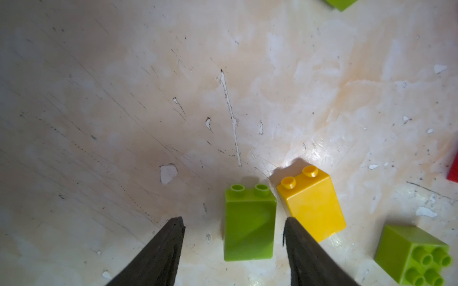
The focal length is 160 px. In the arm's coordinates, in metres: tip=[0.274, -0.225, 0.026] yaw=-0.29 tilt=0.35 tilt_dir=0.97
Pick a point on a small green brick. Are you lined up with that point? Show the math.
Small green brick: at (250, 227)
Spot straight below the gripper: (230, 225)
Offset right in the picture ≈ 0.012 m
Offset up in the picture ≈ -0.003 m
Picture right, in the arm's axes = (cos(yaw), sin(yaw)) = (cos(-0.29), sin(-0.29)) = (0.958, -0.286)
Picture up, in the arm's axes = (-sin(yaw), cos(yaw)) = (0.286, 0.958)
Move = offset right * picture right + offset up * picture up = 0.012 * (0.958, -0.286) + (-0.003) * (0.286, 0.958) = (0.011, -0.006) m
Target = tip + move = (0.274, -0.225) + (0.011, -0.006) = (0.285, -0.231) m
Length of the move = sqrt(0.011^2 + (-0.006)^2) = 0.013 m
Lined up (within 0.02 m)? 0.013 < 0.02, so yes
